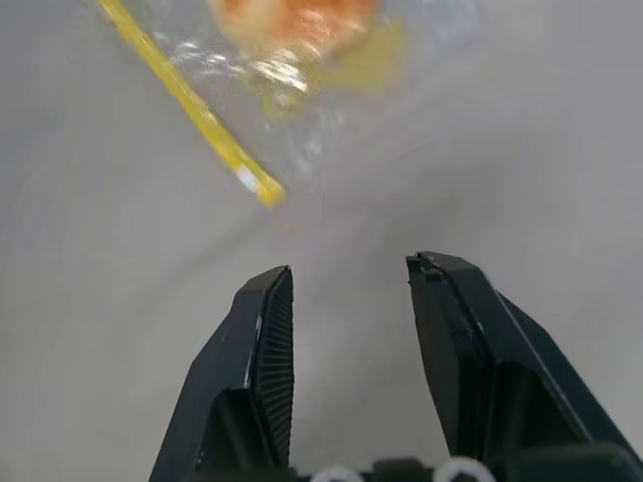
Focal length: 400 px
Operator: which one closer to camera, point [229, 90] or point [486, 292]?
Robot: Point [486, 292]
Operator: For point [481, 405] and point [273, 63], which is farther from the camera?
Robot: Point [273, 63]
Operator: distance from camera to point [283, 417]? Don't use digits.
Robot: Seven centimetres
Operator: Give me the depth of point [280, 311]. Don't use digits.
Robot: Eight centimetres
Operator: Let me know the depth of point [564, 375]. Don't use digits.
Robot: Six centimetres
Operator: Distance from point [283, 417] to point [564, 375]? Don't use digits.
Robot: Five centimetres
Operator: distance from point [486, 292] to point [481, 405]? Don't use digits.
Robot: Two centimetres
